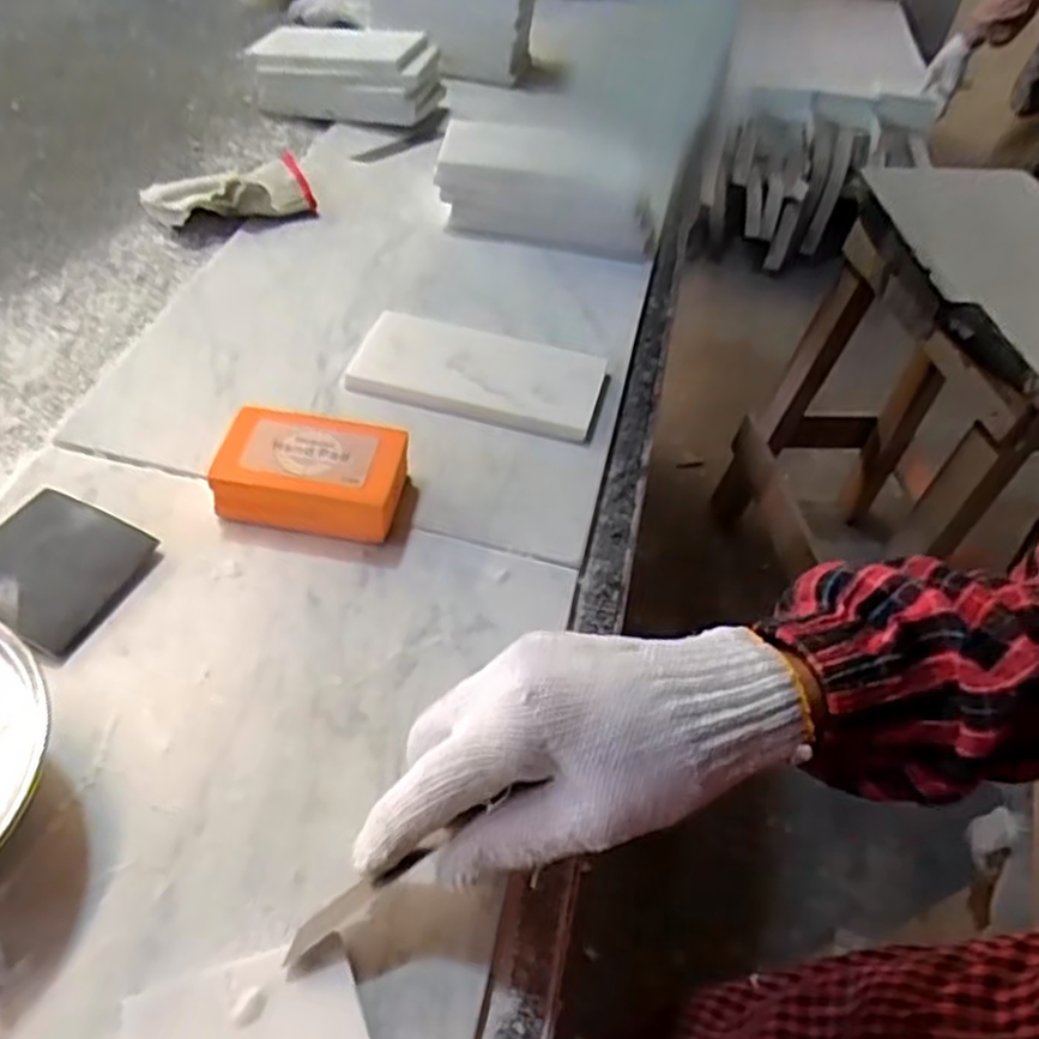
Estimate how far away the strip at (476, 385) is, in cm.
52.1
